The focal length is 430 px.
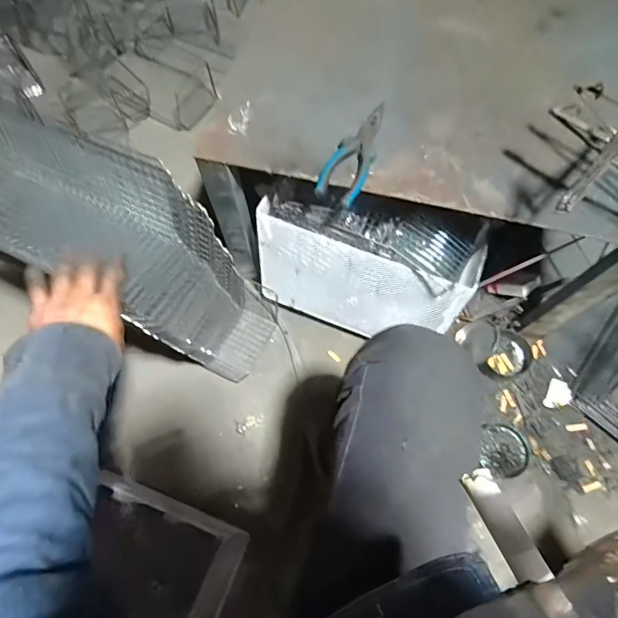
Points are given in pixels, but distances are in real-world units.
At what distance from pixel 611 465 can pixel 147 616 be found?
84.4 centimetres

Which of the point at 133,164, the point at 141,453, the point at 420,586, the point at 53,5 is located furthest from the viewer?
the point at 53,5

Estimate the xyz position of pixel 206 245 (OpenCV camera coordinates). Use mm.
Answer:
(-154, -95, 649)

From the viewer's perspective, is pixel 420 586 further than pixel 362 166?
No

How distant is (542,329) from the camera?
0.82 metres

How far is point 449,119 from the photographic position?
62.5cm

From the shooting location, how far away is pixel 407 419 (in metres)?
0.38

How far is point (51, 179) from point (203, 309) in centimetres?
29.9

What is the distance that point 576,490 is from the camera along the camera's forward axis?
0.78 meters

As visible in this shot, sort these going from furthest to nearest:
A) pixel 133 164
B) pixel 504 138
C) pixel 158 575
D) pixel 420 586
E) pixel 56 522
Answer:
pixel 158 575, pixel 504 138, pixel 133 164, pixel 56 522, pixel 420 586

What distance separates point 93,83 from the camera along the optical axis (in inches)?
42.65

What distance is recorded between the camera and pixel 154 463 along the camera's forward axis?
0.79 m

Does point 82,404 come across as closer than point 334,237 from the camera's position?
Yes

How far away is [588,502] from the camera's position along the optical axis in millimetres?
777

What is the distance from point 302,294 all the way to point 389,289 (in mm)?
181

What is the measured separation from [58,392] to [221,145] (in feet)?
1.32

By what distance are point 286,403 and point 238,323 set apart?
0.20m

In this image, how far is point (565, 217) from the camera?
0.56 metres

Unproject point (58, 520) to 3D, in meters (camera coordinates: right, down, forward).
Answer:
(-0.165, 0.139, 0.285)

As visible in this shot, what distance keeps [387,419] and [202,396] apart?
21.16 inches

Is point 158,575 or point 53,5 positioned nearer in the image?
point 158,575

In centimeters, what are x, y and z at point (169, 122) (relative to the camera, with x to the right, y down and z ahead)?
(-37.3, -49.9, 115.6)

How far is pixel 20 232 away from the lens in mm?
689
